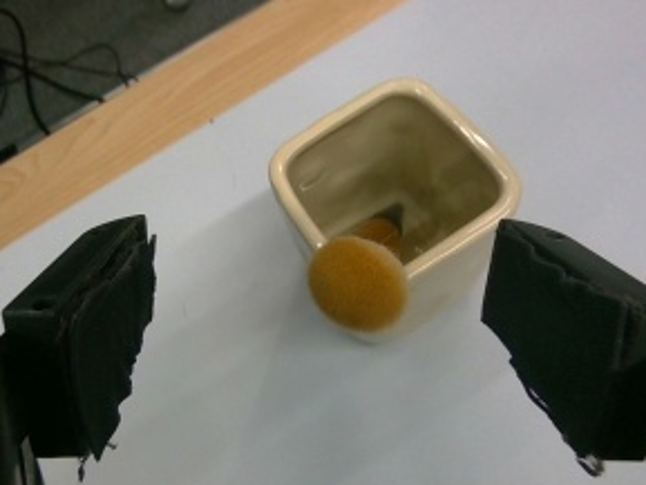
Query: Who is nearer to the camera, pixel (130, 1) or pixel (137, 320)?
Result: Pixel (137, 320)
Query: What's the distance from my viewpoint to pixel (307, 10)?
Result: 40.7 centimeters
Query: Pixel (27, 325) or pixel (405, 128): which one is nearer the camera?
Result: Pixel (27, 325)
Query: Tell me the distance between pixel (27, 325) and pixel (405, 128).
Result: 20.0 centimeters
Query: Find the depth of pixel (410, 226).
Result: 30.0 centimeters
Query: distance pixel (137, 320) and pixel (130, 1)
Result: 152.9 centimeters
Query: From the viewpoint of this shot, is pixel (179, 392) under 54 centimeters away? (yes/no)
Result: Yes
